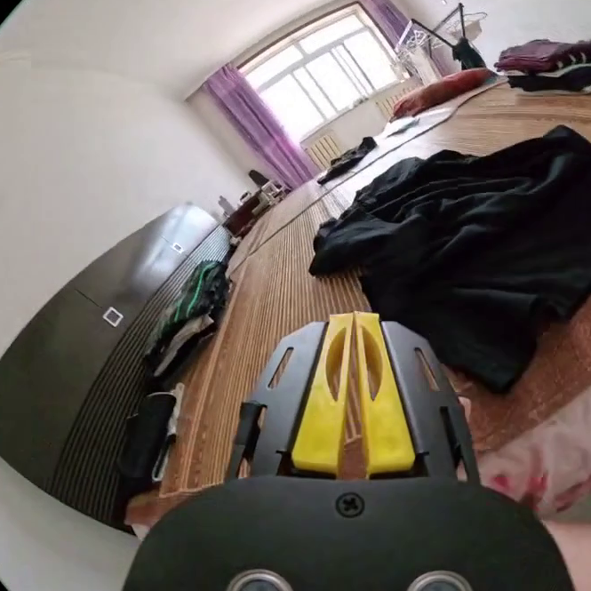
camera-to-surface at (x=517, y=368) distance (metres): 0.15
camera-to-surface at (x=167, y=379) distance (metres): 0.97
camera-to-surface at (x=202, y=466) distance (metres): 0.38
